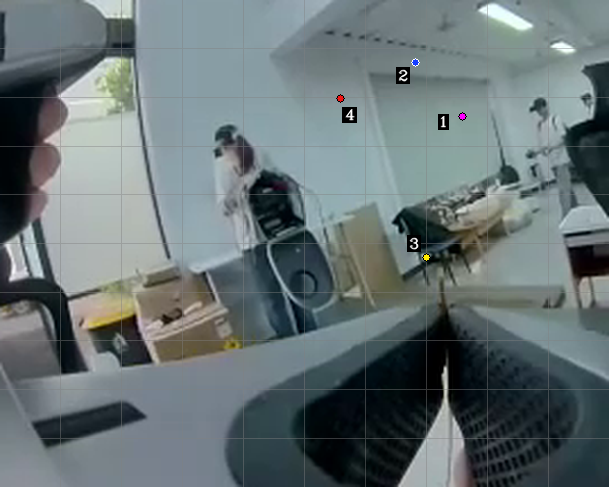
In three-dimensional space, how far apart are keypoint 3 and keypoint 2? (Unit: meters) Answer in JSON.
{"estimate_m": 2.54}

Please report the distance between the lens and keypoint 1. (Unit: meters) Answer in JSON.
{"estimate_m": 4.44}

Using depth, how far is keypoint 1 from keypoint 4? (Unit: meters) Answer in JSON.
{"estimate_m": 2.28}

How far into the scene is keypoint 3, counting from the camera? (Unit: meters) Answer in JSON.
{"estimate_m": 3.63}

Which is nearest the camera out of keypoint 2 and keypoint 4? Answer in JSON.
{"estimate": "keypoint 4"}

